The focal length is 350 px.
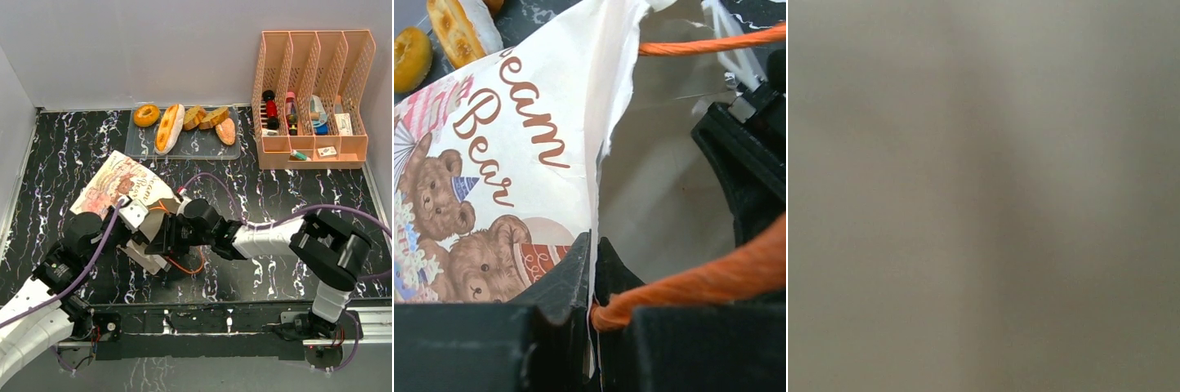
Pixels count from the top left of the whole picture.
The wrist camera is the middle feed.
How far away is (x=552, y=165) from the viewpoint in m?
0.147

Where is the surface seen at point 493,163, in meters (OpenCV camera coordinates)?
(-0.042, -0.014, 0.157)

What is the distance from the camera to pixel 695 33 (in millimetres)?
163

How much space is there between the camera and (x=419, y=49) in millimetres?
481

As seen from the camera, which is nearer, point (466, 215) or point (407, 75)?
point (466, 215)

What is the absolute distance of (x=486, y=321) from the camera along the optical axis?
0.107 feet

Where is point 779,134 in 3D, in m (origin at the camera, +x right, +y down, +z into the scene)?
(0.073, -0.024, 0.133)

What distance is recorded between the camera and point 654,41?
16.9 cm

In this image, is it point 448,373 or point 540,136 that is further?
point 540,136

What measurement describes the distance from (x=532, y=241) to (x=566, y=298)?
0.068m

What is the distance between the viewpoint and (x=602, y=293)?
8.7 cm

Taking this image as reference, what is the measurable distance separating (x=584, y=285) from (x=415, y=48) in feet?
1.658

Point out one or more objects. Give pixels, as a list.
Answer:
- orange cord (765, 246)

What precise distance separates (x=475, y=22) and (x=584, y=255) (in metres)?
0.393

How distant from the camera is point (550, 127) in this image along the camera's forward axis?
0.492 feet

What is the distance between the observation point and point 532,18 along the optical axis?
0.469 metres

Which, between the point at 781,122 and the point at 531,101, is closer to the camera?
the point at 781,122

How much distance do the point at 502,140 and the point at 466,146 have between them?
19mm
